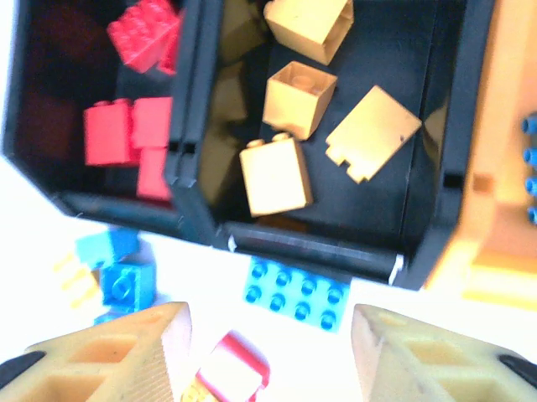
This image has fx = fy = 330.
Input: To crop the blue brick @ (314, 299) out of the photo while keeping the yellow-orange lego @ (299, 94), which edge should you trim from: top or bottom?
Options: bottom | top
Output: bottom
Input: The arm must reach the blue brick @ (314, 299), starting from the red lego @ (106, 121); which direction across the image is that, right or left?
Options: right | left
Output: right
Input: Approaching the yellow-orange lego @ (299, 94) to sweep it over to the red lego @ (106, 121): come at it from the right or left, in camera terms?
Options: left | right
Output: right
